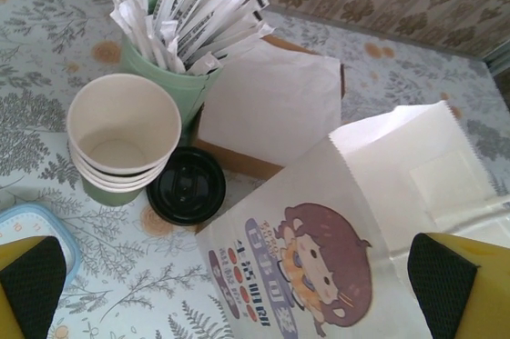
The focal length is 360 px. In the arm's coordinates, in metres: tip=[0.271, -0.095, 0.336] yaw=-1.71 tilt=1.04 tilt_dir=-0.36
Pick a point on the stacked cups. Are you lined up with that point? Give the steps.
Stacked cups: pixel (124, 129)
Where the gripper would land if lowered vertically: (120, 314)
Error right in the picture ≈ -0.028 m
Error up in the picture ≈ 0.164 m
Picture right, in the arm's axes = (cos(yaw), sin(yaw)) = (cos(-1.71), sin(-1.71)) = (-0.139, -0.990)
Picture up, in the arm's axes = (-sin(yaw), cos(yaw)) = (0.990, -0.139)
Move = error right × picture right + error up × picture up = -0.028 × (-0.139, -0.990) + 0.164 × (0.990, -0.139) = (0.166, 0.005) m
New position = tip + move = (0.271, -0.095) + (0.166, 0.005) = (0.437, -0.090) m
Length of the move = √(0.166² + 0.005²) = 0.166 m
Lined up (within 0.02 m)? 0.166 ≥ 0.02, so no
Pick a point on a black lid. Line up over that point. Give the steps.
Black lid: pixel (186, 184)
Where the gripper would land if lowered vertically: (120, 314)
Error right in the picture ≈ 0.054 m
Error up in the picture ≈ 0.136 m
Picture right, in the arm's axes = (cos(yaw), sin(yaw)) = (cos(-1.71), sin(-1.71)) = (-0.139, -0.990)
Picture up, in the arm's axes = (-sin(yaw), cos(yaw)) = (0.990, -0.139)
Move = error right × picture right + error up × picture up = 0.054 × (-0.139, -0.990) + 0.136 × (0.990, -0.139) = (0.127, -0.072) m
New position = tip + move = (0.271, -0.095) + (0.127, -0.072) = (0.398, -0.167) m
Length of the move = √(0.127² + (-0.072)²) = 0.146 m
Lined up before the move (within 0.02 m)? 0.146 ≥ 0.02, so no
